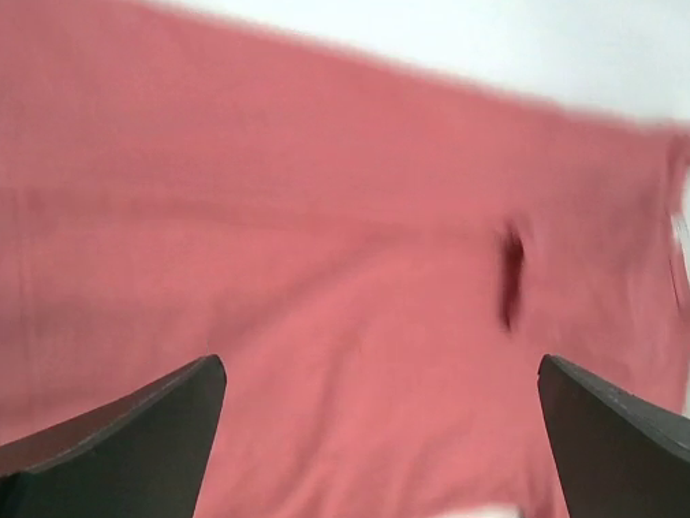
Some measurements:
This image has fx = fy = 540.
the salmon t-shirt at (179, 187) offset left or right of the fingertips: Left 12.5 cm.
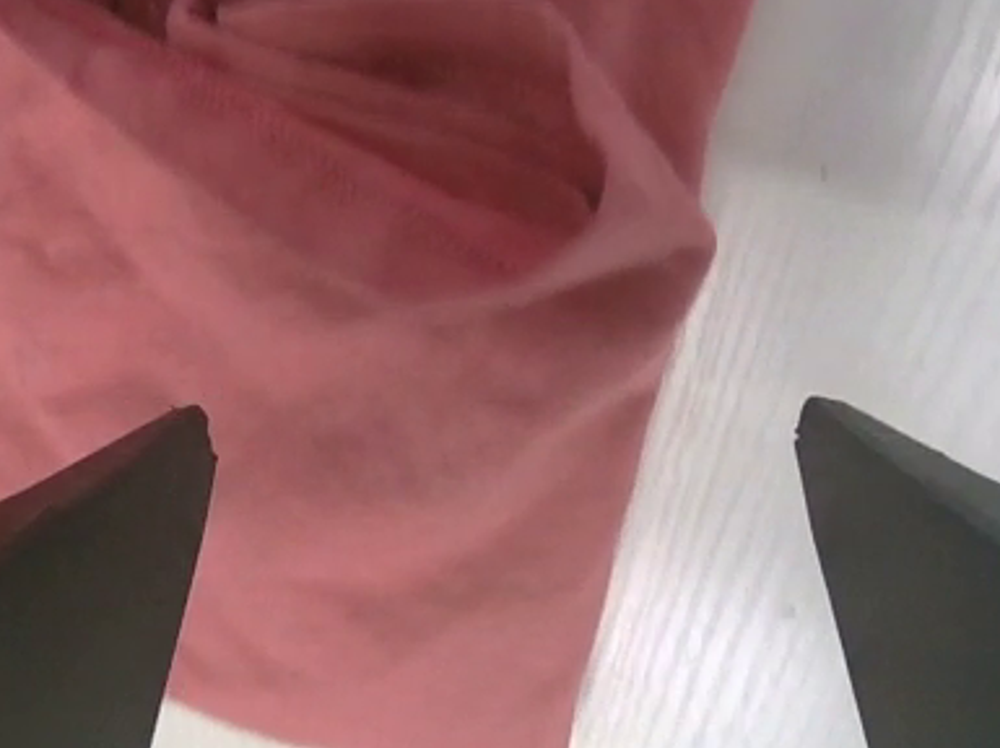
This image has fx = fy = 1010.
the salmon t-shirt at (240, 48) offset left or right of the fingertips: Left 5.0 cm.
